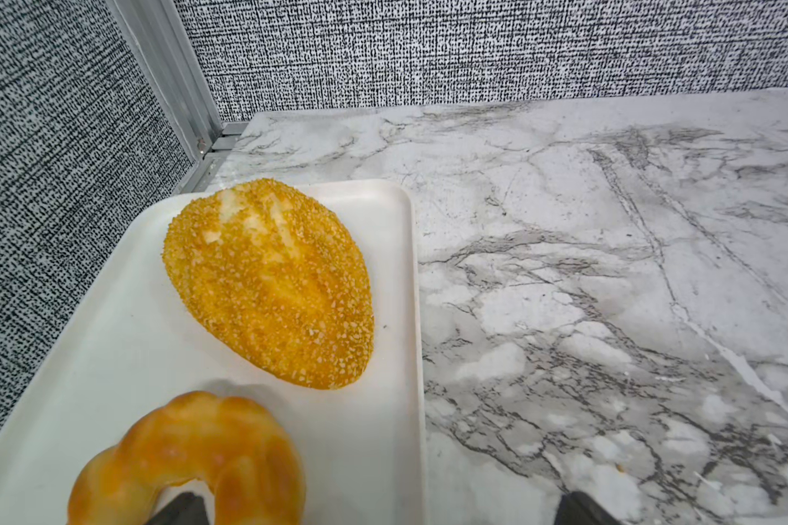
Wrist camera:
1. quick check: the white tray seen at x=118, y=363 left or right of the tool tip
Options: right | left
left
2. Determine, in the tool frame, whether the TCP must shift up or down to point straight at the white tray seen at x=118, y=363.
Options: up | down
down
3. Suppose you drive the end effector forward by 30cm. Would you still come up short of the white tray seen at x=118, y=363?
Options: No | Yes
No
